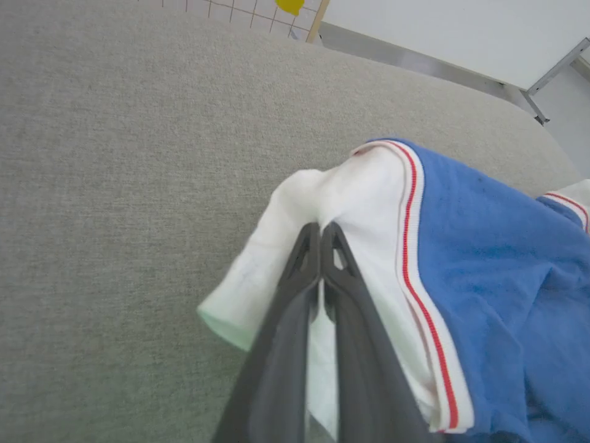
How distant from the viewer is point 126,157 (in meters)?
0.153

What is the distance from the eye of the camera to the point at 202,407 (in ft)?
0.392

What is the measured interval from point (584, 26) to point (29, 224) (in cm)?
169.8

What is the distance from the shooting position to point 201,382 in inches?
4.83

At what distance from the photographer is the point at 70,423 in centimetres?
10.4

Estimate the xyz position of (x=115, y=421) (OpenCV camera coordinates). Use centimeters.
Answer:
(-6.4, 7.1, 10.9)

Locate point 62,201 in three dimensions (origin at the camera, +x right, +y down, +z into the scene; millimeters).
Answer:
(-102, -9, 133)

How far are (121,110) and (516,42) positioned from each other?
1.442m

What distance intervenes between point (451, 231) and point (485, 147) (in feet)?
0.681

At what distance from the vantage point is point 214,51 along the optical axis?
218 mm

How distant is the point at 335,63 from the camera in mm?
278

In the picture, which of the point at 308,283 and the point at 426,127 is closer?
the point at 308,283

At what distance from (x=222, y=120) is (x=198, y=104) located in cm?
1.8

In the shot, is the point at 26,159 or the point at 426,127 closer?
the point at 26,159

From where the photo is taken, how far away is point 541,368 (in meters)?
0.152

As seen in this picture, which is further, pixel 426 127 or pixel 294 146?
pixel 426 127

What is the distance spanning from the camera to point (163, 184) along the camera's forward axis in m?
0.153

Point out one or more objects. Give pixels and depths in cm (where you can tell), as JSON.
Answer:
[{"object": "yellow blob", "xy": [291, 5]}, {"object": "big white panel", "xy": [439, 30], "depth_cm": 97.6}]
